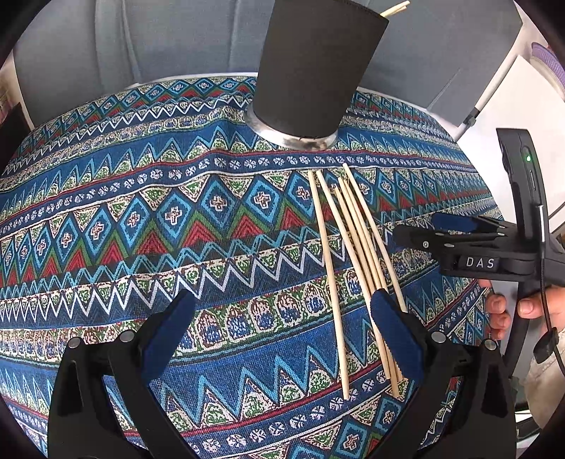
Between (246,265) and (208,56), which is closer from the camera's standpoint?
(246,265)

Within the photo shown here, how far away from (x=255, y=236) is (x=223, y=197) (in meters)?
0.04

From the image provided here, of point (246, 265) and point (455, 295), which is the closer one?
point (246, 265)

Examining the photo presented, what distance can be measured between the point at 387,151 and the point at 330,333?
10.02 inches

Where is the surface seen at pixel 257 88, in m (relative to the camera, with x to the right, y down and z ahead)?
(-0.025, -0.153, 0.198)

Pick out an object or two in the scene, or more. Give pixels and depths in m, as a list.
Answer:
- black holder (311, 67): 0.146 m

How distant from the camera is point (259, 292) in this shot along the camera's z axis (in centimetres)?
14.3

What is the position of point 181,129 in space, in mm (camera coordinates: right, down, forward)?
(-108, -109, 199)

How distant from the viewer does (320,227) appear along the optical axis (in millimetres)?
177

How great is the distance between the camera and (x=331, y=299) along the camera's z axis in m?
0.15

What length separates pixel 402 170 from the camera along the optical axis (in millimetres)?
257

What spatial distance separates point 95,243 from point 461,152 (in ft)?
2.42

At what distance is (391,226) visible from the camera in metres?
0.20

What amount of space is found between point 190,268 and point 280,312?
67 millimetres

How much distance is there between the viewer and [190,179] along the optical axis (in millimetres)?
170

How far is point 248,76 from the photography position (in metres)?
0.28

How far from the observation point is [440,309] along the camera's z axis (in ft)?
0.55
